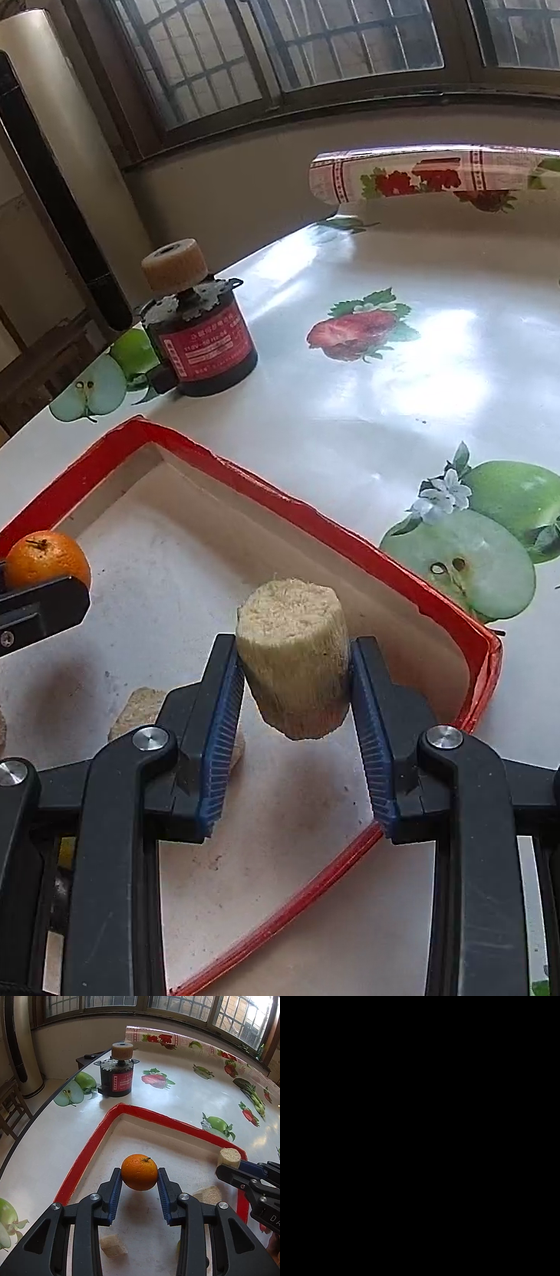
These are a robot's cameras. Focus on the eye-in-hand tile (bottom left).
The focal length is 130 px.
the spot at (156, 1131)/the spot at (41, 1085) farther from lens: spot at (41, 1085)
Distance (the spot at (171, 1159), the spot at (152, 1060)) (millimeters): 304
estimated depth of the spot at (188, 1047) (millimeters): 321
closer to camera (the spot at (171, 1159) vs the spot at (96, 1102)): spot at (171, 1159)
